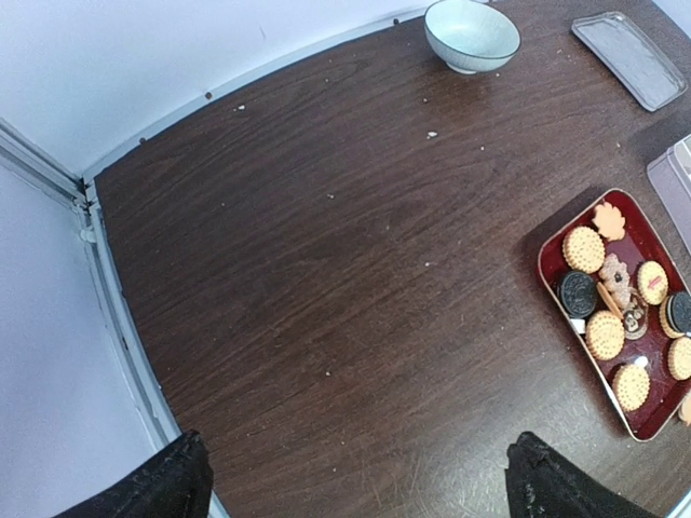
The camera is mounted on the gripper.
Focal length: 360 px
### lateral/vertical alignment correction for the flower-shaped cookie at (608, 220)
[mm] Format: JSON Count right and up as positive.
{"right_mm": 263, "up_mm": 4}

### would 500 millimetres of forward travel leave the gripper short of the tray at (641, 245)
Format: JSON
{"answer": false}

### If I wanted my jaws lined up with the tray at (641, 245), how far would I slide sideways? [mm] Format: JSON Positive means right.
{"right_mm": 318}

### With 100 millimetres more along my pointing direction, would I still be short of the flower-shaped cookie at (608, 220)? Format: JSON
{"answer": true}

